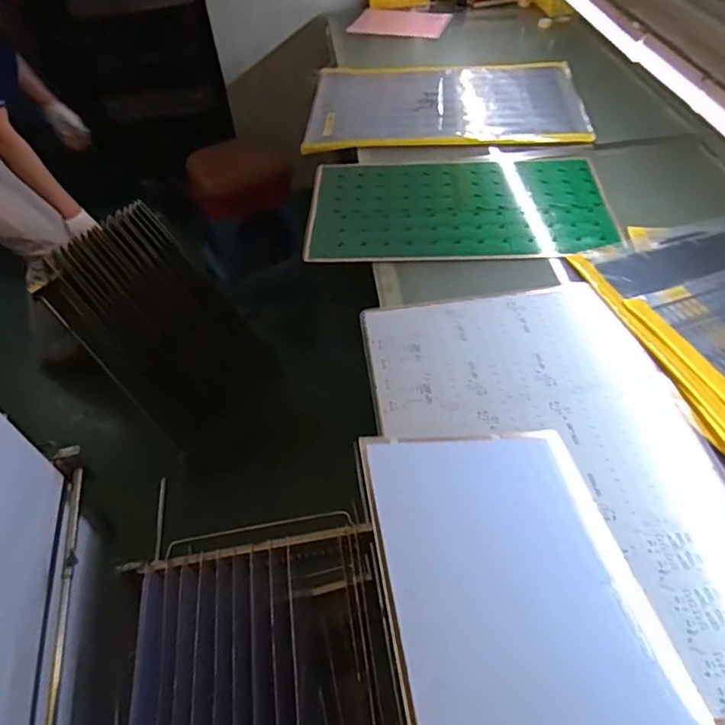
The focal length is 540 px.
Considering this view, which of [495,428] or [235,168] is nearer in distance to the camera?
[495,428]

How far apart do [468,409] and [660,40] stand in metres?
0.638

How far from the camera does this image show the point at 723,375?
743mm

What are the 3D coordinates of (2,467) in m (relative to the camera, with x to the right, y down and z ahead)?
(-0.479, 0.140, 0.721)

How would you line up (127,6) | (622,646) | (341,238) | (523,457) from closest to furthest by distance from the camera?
(622,646), (523,457), (341,238), (127,6)

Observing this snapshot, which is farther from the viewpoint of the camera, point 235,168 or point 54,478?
point 235,168

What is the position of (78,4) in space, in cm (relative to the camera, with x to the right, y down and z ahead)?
(-80.4, -101.3, 153.6)

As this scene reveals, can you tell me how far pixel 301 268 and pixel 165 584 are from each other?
40.05 inches

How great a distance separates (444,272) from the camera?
3.138 feet

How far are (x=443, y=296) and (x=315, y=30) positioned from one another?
134.2 centimetres

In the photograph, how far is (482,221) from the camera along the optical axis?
39.79 inches

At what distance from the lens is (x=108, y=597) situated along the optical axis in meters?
1.017

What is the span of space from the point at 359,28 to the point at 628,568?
1696mm

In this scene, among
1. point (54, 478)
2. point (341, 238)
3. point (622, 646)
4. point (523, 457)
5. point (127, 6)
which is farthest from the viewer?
point (127, 6)

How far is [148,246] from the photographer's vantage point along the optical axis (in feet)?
4.365

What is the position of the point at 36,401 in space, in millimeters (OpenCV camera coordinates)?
(-984, 119, 1634)

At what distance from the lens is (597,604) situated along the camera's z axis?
22.91 inches

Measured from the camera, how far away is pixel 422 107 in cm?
131.6

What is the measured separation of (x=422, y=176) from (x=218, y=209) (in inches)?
30.77

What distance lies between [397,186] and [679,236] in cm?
51.9

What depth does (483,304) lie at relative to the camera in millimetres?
895

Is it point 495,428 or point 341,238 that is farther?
point 341,238

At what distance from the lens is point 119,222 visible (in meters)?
1.304
